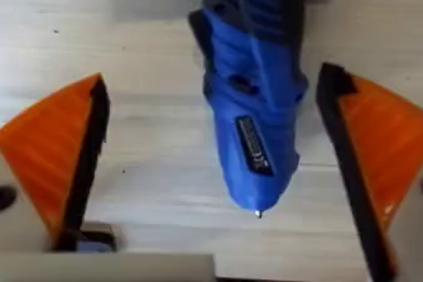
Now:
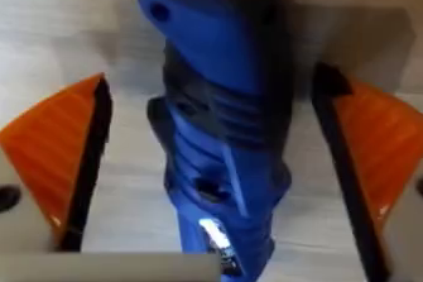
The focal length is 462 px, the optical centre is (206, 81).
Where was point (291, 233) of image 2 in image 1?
[311, 153]
